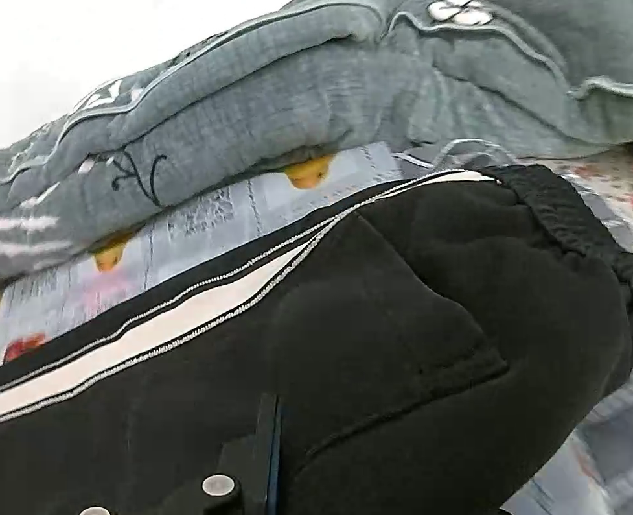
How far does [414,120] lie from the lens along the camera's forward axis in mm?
355

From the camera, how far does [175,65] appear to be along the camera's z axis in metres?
0.366

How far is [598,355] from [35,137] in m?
0.693

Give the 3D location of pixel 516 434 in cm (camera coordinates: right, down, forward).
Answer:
(5.2, 4.3, 8.6)

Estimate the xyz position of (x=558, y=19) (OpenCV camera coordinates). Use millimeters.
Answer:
(228, -231, 276)

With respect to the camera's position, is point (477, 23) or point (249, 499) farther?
point (477, 23)

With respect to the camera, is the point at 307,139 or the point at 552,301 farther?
the point at 307,139

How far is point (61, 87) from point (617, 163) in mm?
846

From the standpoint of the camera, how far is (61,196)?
381 mm

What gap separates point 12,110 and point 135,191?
1.723ft

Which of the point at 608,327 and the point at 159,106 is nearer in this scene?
the point at 608,327

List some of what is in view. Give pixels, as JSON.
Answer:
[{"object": "waistband", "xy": [586, 247]}]

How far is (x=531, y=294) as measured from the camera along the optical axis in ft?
0.402

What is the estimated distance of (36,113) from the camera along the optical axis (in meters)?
0.608

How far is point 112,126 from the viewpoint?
37.3 centimetres

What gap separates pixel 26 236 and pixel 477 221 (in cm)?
47.1

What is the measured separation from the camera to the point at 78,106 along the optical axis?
49.6 centimetres

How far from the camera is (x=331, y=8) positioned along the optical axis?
12.69 inches
